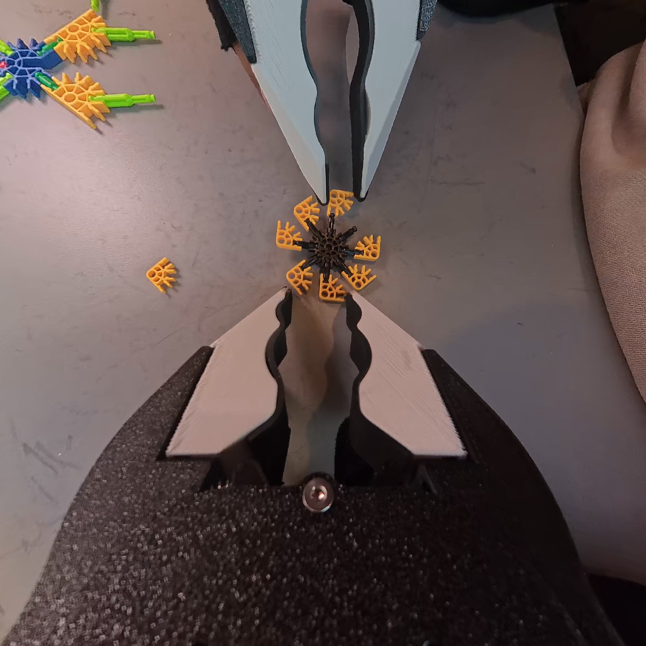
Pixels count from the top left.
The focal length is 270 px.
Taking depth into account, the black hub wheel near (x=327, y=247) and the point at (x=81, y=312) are 13.8 centimetres apart.
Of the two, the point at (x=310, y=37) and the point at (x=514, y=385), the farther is the point at (x=310, y=37).
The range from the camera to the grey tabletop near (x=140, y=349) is 14.4 centimetres.
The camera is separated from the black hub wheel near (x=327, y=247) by 15.8 centimetres.
